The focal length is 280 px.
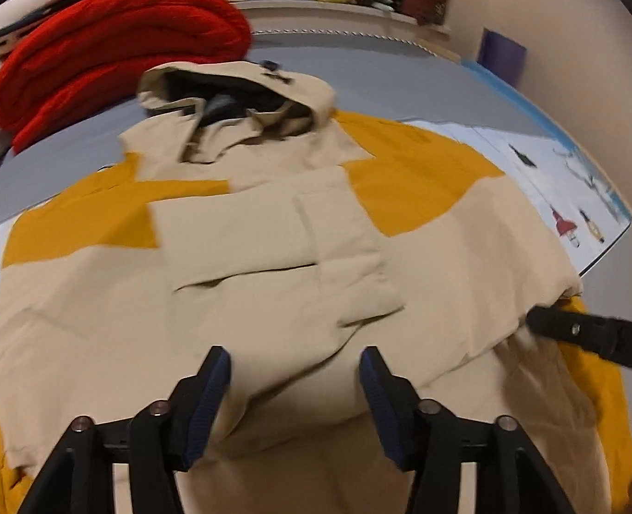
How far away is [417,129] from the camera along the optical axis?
357mm

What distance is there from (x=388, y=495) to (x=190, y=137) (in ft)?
1.167

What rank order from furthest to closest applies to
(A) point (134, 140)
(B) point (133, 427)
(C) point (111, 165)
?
(C) point (111, 165), (A) point (134, 140), (B) point (133, 427)

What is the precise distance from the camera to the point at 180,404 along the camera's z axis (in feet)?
0.235

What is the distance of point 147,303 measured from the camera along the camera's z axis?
16.8cm

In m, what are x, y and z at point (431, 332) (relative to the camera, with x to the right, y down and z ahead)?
(0.074, 0.046, 0.166)

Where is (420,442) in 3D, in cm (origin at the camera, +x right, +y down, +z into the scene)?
(3.0, 5.0, 6.2)

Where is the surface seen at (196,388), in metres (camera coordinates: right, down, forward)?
(-0.039, 0.043, 0.081)

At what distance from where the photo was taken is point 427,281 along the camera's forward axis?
0.190 meters

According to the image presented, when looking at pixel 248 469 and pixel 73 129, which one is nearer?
pixel 248 469

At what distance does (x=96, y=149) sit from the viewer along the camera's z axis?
313 millimetres

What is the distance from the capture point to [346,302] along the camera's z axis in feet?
0.491

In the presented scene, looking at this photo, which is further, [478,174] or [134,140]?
[478,174]

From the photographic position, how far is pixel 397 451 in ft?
0.205

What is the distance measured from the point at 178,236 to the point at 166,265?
0.021 m

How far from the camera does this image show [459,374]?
0.545ft

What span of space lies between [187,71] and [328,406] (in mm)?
441

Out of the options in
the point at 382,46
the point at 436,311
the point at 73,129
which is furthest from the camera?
the point at 382,46

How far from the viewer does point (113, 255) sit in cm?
17.6

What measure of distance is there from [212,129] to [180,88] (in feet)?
0.617

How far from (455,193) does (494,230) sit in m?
0.058

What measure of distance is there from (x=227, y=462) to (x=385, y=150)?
1.072 feet

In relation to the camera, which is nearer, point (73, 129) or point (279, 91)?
point (279, 91)
